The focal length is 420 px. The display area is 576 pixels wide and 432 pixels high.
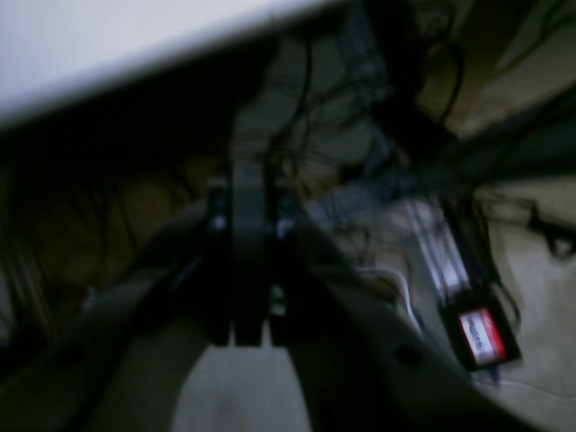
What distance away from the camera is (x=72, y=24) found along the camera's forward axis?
154 millimetres

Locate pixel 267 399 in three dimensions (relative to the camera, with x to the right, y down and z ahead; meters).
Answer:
(-0.042, 0.358, 0.820)

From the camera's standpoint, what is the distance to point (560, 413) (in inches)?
30.80

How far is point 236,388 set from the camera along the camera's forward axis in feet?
2.700

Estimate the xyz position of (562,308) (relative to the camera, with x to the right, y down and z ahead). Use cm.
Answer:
(46.3, 15.8, 76.8)

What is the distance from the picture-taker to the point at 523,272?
2.504ft

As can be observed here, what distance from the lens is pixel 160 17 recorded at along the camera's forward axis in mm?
152

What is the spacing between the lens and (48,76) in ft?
0.511

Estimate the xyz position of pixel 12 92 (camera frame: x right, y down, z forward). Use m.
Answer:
(-0.109, -0.049, 0.157)

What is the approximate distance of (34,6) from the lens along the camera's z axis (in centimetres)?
15.1

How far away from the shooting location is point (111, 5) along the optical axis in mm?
154

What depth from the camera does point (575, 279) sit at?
762 millimetres
